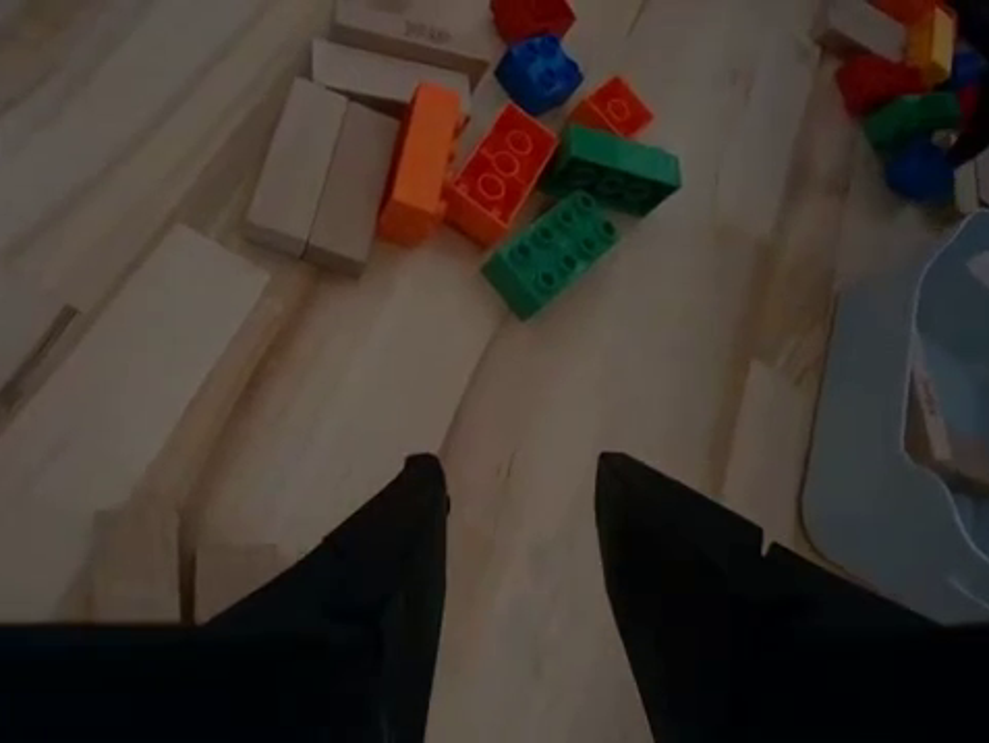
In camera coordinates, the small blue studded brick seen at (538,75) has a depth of 339mm.
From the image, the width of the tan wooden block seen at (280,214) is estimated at 25mm.
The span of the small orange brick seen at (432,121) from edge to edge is 23mm.
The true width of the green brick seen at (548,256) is 31mm.
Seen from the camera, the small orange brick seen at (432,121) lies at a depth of 290mm.
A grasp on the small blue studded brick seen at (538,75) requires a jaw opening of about 35mm.
